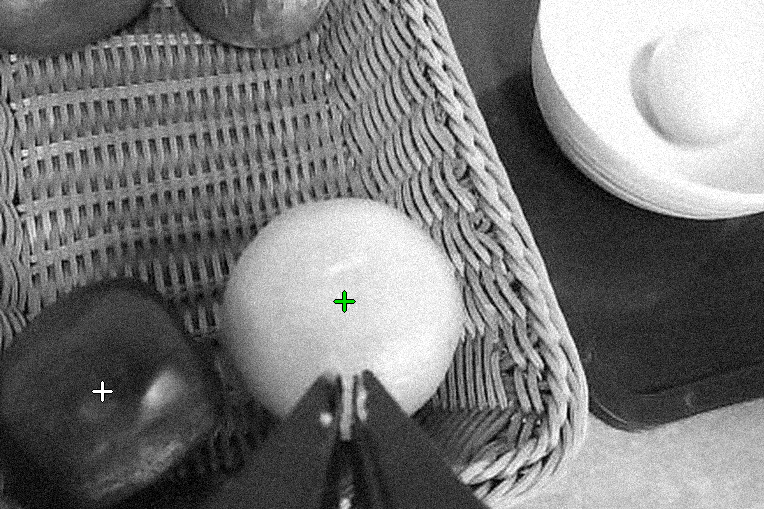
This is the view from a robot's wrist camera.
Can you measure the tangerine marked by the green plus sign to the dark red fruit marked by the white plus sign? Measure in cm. 7.2
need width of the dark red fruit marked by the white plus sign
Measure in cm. 6.1
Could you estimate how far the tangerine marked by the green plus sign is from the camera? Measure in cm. 23.8
